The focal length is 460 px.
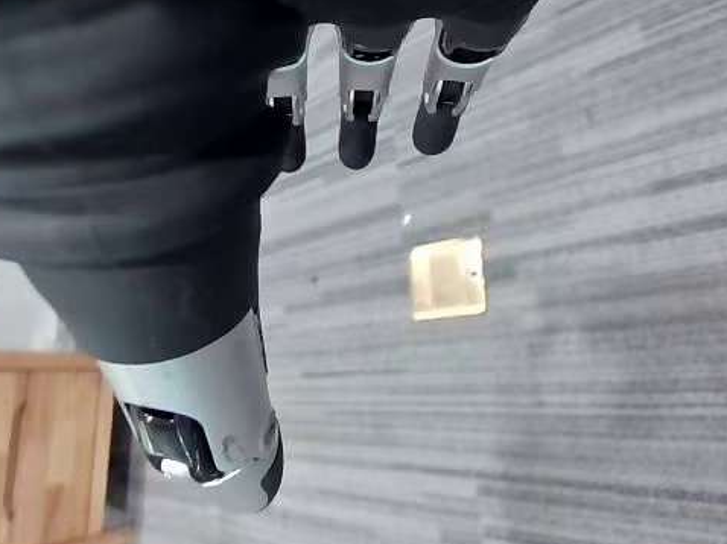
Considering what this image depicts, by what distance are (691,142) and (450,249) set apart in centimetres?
32.4

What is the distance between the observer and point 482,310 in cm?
71.1

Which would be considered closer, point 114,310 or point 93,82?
point 93,82

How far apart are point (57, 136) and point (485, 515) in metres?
0.760

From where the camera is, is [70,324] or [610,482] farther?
[610,482]

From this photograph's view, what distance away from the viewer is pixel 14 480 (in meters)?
0.914

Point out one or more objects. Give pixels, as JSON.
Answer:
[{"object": "square brass floor plate", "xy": [447, 278]}]

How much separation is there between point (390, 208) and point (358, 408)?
14.09 inches

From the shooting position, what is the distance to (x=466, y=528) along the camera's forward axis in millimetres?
695

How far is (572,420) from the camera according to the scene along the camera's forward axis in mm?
643

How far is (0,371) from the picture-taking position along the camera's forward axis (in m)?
0.909

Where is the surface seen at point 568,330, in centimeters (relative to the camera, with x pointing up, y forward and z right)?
(-7.8, 65.9, 27.3)

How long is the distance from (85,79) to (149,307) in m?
0.038

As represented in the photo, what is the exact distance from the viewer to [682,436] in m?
0.589

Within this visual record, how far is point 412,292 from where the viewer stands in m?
0.772

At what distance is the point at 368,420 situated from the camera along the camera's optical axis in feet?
2.619

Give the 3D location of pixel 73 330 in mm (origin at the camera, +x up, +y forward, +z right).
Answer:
(-10, 73, -49)

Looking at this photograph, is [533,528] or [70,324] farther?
[533,528]
